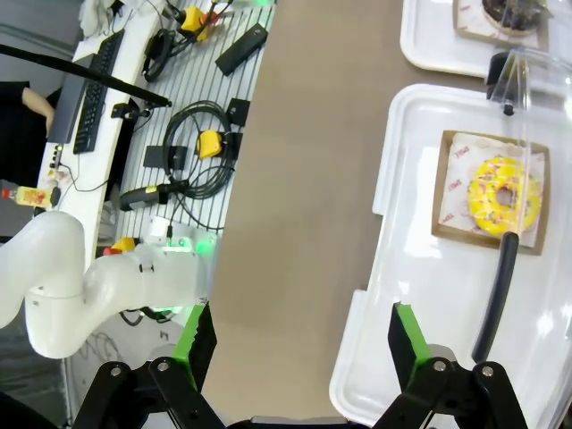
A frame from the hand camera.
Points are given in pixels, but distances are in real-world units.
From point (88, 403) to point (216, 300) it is 0.471 m.
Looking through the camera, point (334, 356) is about 0.436 m away.
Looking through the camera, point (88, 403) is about 0.070 m away.
